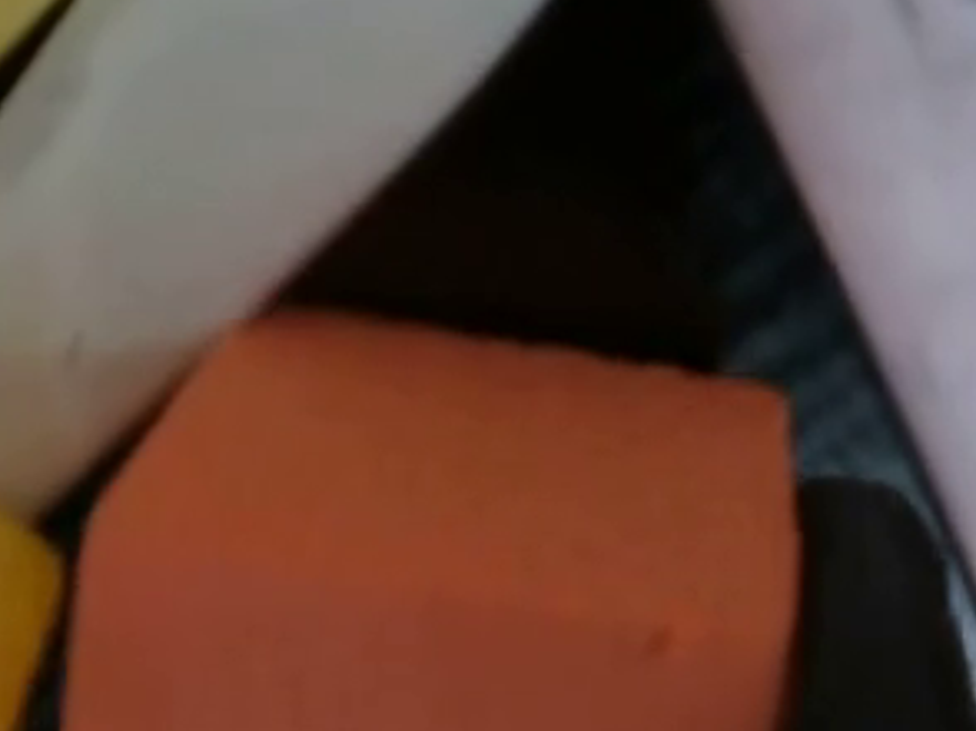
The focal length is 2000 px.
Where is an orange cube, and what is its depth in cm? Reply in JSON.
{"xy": [436, 619], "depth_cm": 10.0}
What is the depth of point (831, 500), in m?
0.107
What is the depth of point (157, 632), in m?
0.102
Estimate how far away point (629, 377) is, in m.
0.119
